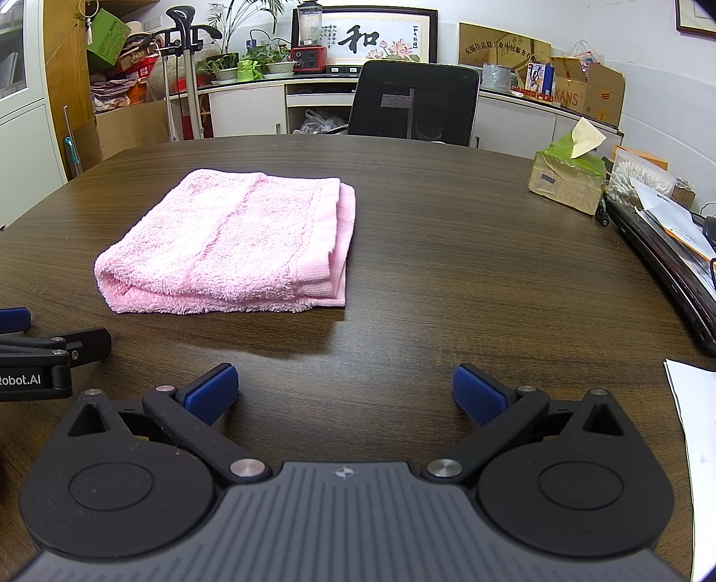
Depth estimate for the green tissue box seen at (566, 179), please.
I'd say 315 millimeters.
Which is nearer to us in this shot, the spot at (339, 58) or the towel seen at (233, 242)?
The nearer one is the towel seen at (233, 242).
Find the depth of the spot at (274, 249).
Estimated at 195 millimeters.
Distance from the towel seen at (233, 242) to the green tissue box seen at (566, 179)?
It comes to 366 millimeters.
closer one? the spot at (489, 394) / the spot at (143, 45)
I'd say the spot at (489, 394).
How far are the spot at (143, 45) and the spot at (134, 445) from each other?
They're about 1618 millimeters apart.
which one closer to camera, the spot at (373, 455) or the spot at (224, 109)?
Going with the spot at (373, 455).
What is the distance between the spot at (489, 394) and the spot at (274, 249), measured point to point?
~144 millimeters
